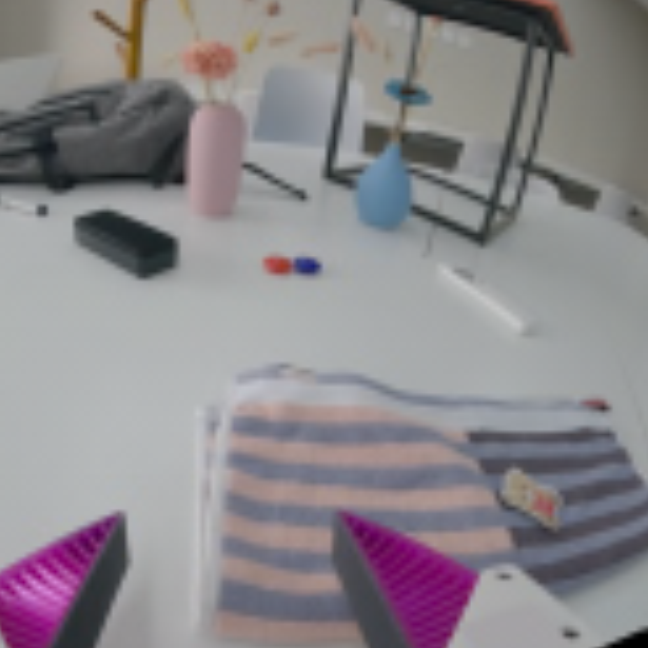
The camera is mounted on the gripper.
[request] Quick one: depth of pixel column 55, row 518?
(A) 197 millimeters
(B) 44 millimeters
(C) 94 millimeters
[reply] A
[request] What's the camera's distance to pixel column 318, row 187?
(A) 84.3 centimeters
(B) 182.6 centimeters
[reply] A
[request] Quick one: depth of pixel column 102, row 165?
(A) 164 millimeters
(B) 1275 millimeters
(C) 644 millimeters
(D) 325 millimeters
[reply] C
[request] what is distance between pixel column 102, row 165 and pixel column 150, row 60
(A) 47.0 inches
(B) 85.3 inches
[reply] B
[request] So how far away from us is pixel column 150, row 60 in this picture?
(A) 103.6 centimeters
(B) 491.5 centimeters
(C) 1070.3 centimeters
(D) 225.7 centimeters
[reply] D
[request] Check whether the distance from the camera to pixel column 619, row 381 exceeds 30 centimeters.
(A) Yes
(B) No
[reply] A
